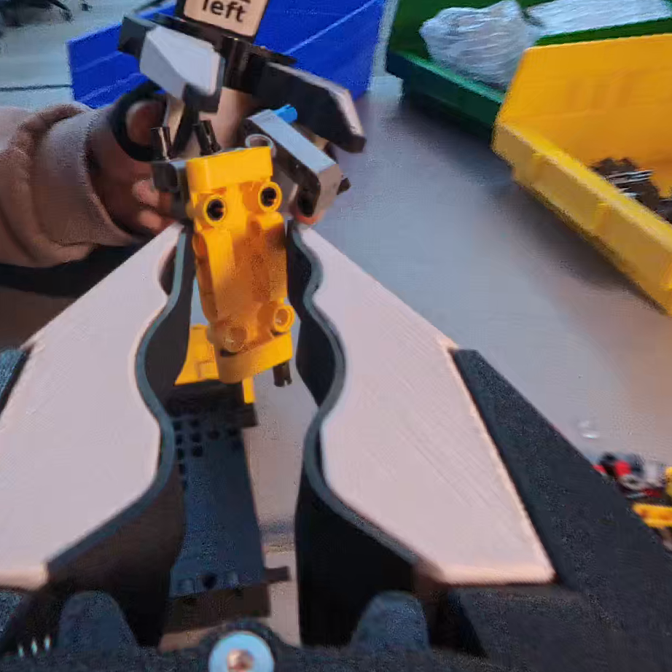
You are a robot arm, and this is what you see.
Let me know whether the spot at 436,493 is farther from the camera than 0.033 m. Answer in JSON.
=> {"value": true}
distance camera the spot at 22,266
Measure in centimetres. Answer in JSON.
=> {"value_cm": 35.7}
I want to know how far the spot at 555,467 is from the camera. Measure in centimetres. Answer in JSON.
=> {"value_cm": 8.2}
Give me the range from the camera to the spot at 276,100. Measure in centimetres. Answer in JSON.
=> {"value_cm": 23.8}
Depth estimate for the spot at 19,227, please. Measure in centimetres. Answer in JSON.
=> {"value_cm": 32.8}
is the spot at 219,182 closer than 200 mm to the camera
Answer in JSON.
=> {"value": true}
